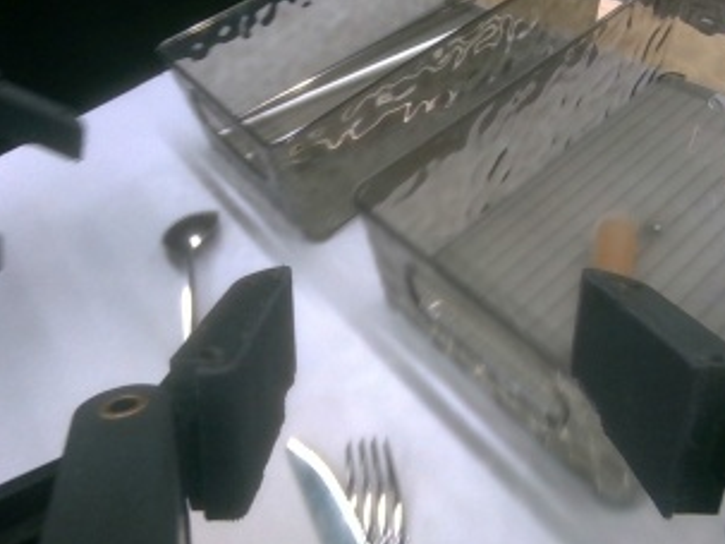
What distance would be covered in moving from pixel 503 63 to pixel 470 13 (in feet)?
0.482

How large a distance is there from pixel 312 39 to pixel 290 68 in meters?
0.027

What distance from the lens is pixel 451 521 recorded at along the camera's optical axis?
20.9cm

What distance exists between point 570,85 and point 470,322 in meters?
0.166

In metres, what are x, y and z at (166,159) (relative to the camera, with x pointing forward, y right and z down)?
(0.391, -0.145, -0.083)

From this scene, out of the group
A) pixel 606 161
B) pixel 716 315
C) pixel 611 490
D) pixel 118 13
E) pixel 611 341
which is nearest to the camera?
pixel 611 341

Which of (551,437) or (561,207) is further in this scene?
(561,207)

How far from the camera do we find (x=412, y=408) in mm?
240

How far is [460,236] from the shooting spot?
0.293 metres

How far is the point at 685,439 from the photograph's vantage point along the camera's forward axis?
6.9 centimetres

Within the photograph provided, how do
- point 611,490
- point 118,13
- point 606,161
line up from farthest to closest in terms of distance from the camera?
point 118,13 > point 606,161 > point 611,490

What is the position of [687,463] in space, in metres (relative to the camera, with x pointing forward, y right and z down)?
(0.070, 0.045, 0.027)

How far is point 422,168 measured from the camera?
0.792 feet

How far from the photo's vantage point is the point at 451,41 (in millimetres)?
283

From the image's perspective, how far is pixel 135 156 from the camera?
40.0cm

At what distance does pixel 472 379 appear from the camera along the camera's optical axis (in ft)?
0.787

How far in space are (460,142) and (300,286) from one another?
0.389 feet

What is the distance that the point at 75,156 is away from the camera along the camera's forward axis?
262mm

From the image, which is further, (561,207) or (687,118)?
(687,118)

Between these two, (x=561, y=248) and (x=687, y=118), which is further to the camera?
(x=687, y=118)

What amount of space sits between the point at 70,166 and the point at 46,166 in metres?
0.022

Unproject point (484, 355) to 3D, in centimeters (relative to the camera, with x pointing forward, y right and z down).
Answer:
(20.7, 4.9, 3.4)

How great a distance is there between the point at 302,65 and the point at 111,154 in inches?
6.41
